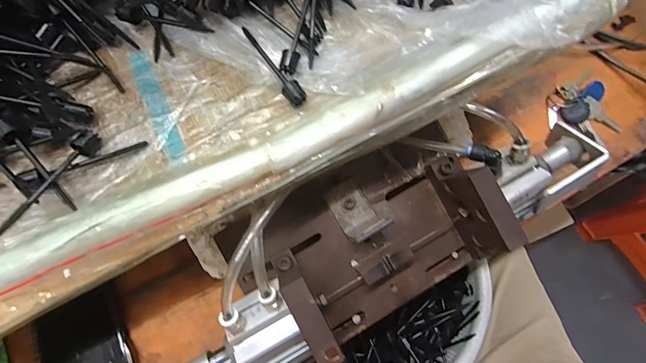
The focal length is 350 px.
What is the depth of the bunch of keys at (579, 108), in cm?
41.9
